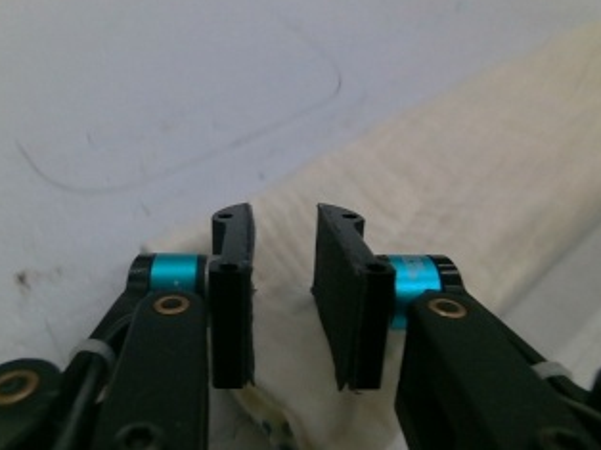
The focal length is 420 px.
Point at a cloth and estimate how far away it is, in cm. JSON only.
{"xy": [481, 179], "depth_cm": 16.7}
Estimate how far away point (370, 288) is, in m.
0.07
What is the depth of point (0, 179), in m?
0.14
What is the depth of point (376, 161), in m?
0.17
